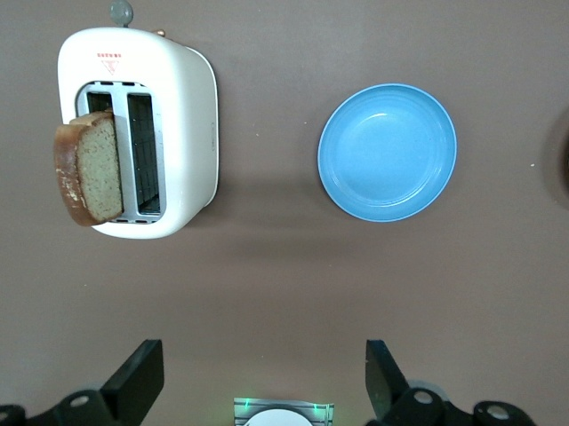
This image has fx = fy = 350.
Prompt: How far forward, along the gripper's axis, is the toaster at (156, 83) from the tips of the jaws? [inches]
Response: About 7.6 in

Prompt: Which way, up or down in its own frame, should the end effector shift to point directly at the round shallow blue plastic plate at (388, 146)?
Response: Up

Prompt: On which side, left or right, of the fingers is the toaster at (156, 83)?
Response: Left

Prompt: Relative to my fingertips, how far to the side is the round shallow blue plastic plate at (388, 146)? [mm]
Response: 158 mm to the right

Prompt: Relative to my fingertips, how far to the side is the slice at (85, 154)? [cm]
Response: 17.3 cm to the left

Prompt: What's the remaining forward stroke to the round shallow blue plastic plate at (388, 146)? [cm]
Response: About 35.6 cm

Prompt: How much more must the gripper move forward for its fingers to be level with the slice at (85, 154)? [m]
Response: About 0.156 m

